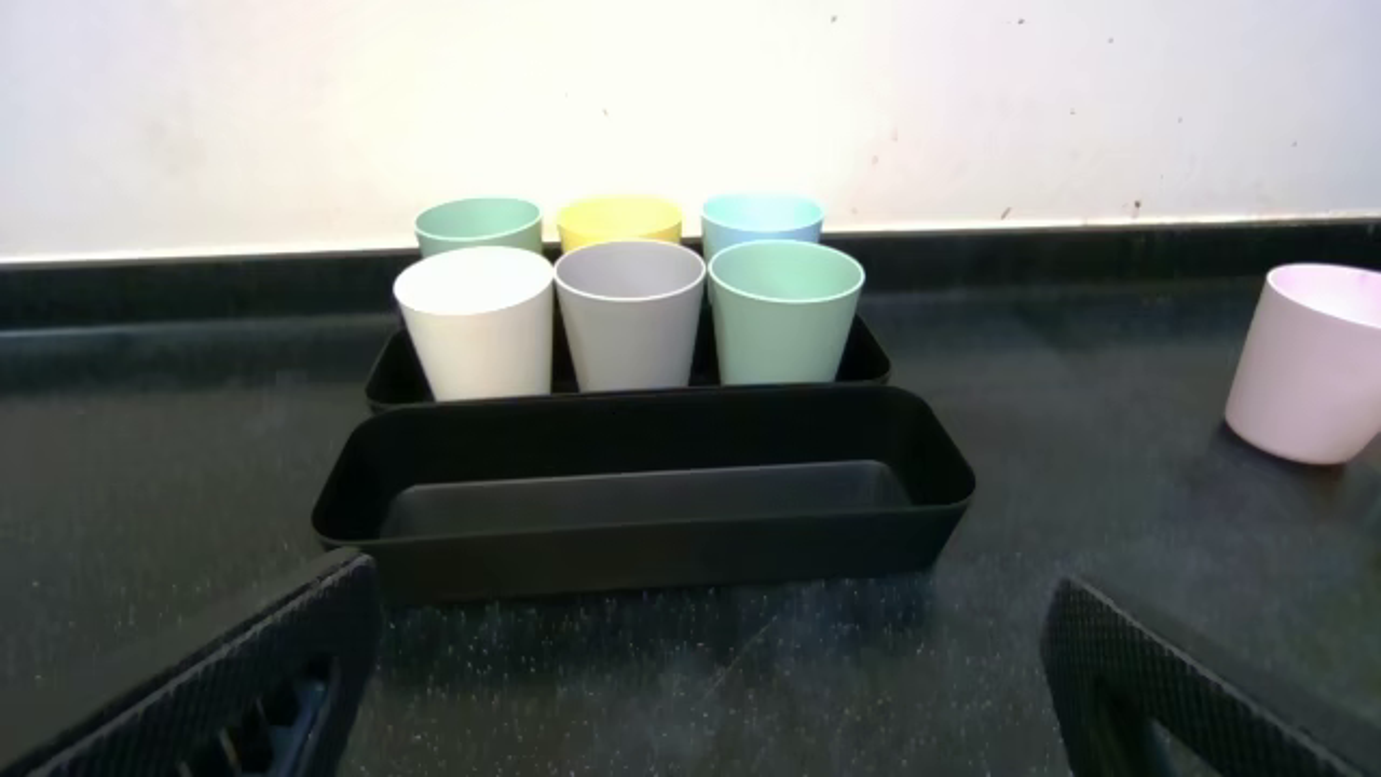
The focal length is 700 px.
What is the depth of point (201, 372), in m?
0.45
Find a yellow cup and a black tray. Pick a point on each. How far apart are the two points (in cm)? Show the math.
Yellow cup: at (654, 214), depth ~ 47.8 cm
Black tray: at (592, 493), depth ~ 34.9 cm
Difference in the image plane ~ 17.3 cm
Depth difference = 47.8 - 34.9 = 12.9 cm
Total distance = sqrt(difference in the image plane**2 + depth difference**2) = sqrt(17.3**2 + 12.9**2) = 21.6 cm
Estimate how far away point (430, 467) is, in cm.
34.6
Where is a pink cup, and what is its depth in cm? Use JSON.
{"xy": [1306, 385], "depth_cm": 34.9}
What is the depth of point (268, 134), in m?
0.48
